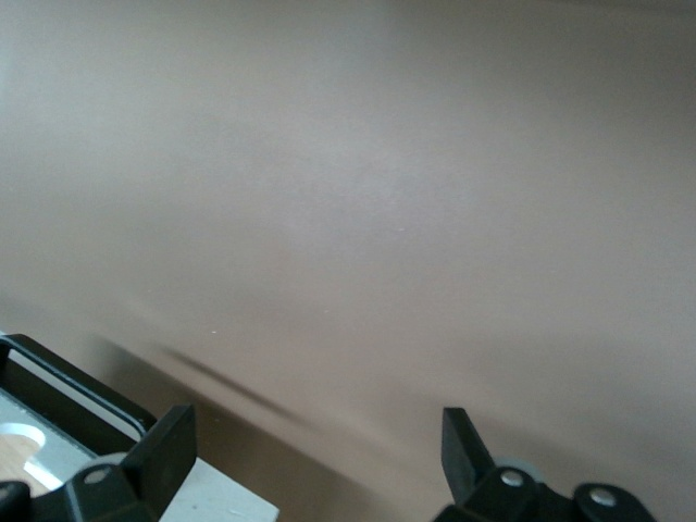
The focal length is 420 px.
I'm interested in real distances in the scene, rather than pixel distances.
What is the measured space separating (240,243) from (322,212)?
0.304 ft

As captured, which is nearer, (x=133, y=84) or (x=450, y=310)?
(x=450, y=310)

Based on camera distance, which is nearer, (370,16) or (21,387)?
(21,387)

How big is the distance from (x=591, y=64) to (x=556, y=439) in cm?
29.5

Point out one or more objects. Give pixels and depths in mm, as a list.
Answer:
- white panel (223,499): 284 mm

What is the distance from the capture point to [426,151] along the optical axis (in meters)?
0.364

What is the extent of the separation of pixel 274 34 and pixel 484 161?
244mm

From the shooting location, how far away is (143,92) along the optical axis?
46.9 centimetres

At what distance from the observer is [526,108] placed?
339 millimetres

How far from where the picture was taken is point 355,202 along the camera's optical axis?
1.264 feet

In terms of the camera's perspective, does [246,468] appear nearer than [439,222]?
No

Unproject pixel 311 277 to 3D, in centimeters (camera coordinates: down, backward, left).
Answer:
(1.4, -39.8, 3.7)

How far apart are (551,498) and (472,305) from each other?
0.254 m

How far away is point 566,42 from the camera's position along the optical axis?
33.0cm

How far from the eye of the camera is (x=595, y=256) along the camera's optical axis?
321 millimetres

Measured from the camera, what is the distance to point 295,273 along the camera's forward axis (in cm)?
40.4

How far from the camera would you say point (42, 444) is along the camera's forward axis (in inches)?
10.87

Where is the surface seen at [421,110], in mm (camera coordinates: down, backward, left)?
(-133, -366, -62)
